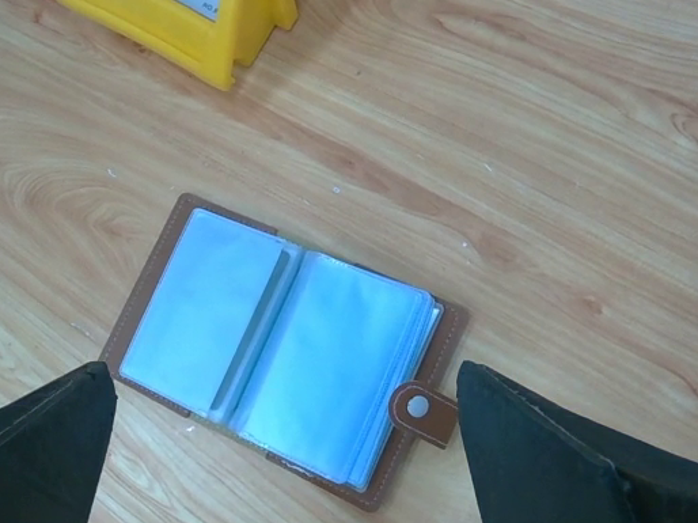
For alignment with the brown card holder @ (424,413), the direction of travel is right.
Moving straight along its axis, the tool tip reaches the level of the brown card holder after 4.2 centimetres.
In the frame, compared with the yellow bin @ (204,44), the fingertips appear lower.
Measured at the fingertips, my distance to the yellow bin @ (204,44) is 19.7 centimetres.
